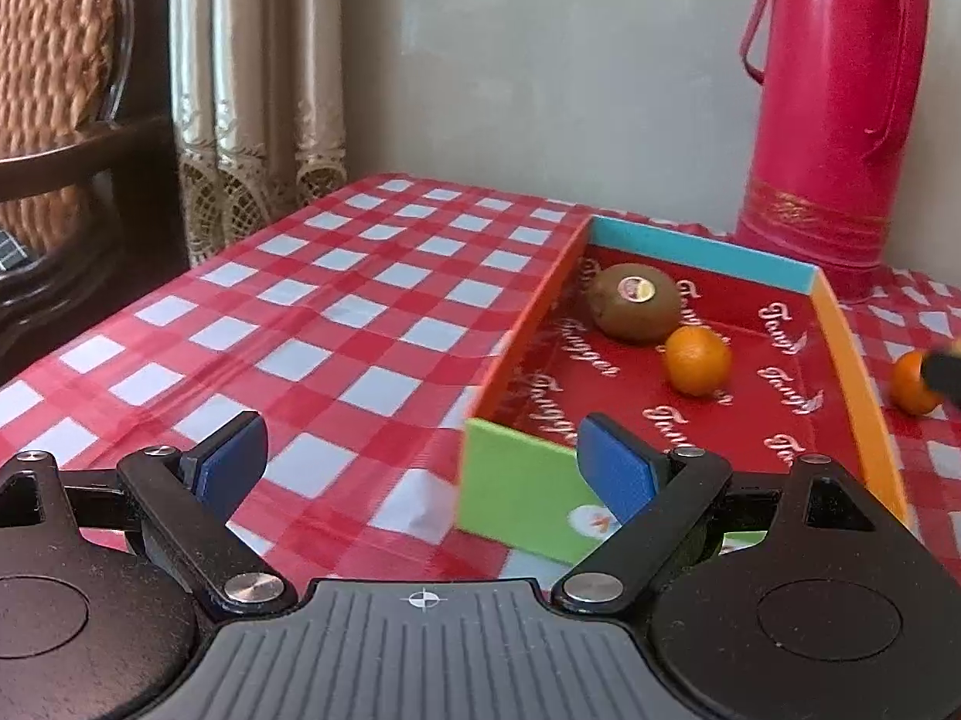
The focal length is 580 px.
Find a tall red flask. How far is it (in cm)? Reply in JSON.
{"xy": [847, 32], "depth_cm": 32.5}
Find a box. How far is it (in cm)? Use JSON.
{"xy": [800, 395], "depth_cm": 29.2}
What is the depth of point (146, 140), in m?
0.668
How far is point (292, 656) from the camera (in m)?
0.049
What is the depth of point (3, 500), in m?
0.072
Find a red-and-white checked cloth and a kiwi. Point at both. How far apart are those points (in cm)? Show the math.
Red-and-white checked cloth: at (357, 321), depth ≈ 36.1 cm
Kiwi: at (632, 300), depth ≈ 32.3 cm
Difference across the image ≈ 16.4 cm
Depth difference = 36.1 − 32.3 = 3.8 cm
Straight-line distance = √(difference across the image² + depth difference²) = √(16.4² + 3.8²) = 16.8 cm
